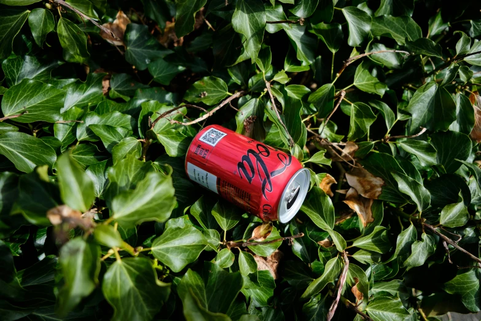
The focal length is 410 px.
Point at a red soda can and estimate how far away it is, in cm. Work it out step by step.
Location: (248, 173)
Opposite edges: (190, 144), (303, 200)
Apparent size = √((303 - 190)² + (200 - 144)²) = 126 px
Real size ≈ 11.6 cm
Depth = focal length · real size / apparent size = 410 · 11.6 / 126 = 37.7 cm
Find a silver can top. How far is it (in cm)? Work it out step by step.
Location: (293, 195)
Opposite edges: (281, 222), (306, 168)
Apparent size = √((306 - 281)² + (222 - 168)²) = 60 px
Real size ≈ 5.8 cm
Depth = focal length · real size / apparent size = 410 · 5.8 / 60 = 39.6 cm
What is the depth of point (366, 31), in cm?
45.2
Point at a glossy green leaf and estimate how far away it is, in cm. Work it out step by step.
Location: (179, 246)
Opposite edges: (153, 255), (205, 238)
Apparent size = √((205 - 153)² + (255 - 238)²) = 55 px
Real size ≈ 4.4 cm
Depth = focal length · real size / apparent size = 410 · 4.4 / 55 = 32.8 cm
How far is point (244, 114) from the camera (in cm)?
43.2
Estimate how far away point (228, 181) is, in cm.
37.6
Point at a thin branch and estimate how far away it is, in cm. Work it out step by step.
Location: (262, 243)
Opposite edges: (226, 245), (303, 235)
Apparent size = √((303 - 226)² + (245 - 235)²) = 78 px
Real size ≈ 7.5 cm
Depth = focal length · real size / apparent size = 410 · 7.5 / 78 = 39.4 cm
